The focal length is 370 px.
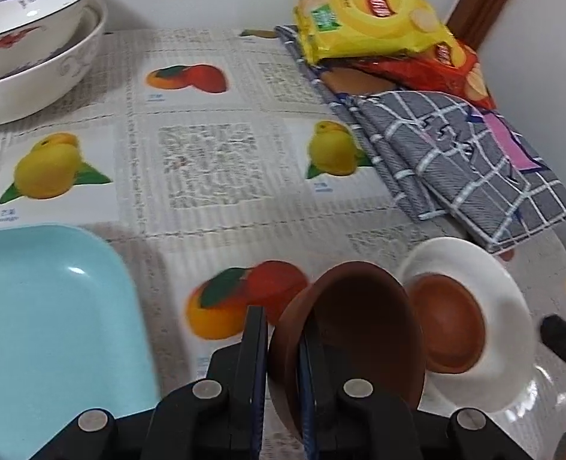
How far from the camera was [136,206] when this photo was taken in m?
0.24

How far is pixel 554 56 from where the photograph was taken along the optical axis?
0.42 m

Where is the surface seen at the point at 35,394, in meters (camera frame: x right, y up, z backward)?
(-0.134, -0.090, -0.153)

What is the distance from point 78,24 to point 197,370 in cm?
29.7

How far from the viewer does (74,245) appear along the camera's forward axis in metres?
0.18

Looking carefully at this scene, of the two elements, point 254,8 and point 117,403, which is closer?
point 117,403

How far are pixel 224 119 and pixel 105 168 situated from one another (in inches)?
4.65

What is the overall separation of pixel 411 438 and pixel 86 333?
180 millimetres

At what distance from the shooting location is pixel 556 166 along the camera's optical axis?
47.3 centimetres

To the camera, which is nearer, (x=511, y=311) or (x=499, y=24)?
(x=511, y=311)

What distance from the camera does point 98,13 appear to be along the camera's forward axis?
0.27 metres

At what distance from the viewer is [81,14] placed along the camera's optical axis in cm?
24.5

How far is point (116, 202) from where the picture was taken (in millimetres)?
242

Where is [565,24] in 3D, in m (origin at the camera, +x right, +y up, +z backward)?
(0.449, 0.322, -0.385)

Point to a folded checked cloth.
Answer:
(464, 162)

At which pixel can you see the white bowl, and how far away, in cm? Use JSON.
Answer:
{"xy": [506, 287], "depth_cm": 23.4}

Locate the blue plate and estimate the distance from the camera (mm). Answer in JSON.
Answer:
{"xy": [21, 358], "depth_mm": 159}

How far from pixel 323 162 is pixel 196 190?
12.0cm

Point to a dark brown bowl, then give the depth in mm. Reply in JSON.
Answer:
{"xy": [362, 329], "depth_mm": 136}

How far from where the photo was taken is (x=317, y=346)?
97mm

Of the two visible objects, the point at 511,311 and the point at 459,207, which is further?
the point at 459,207
